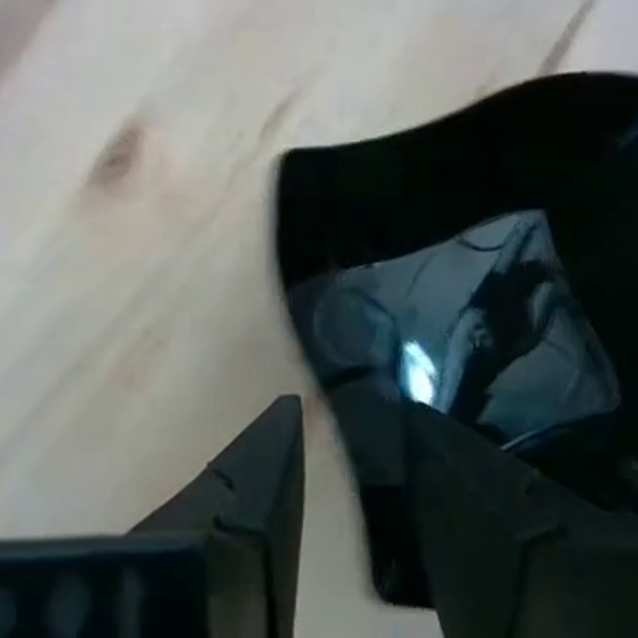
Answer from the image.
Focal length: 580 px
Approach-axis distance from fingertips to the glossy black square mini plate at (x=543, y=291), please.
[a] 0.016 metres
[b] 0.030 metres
[b] 0.030 metres

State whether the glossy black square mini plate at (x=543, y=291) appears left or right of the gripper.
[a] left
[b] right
[b] right

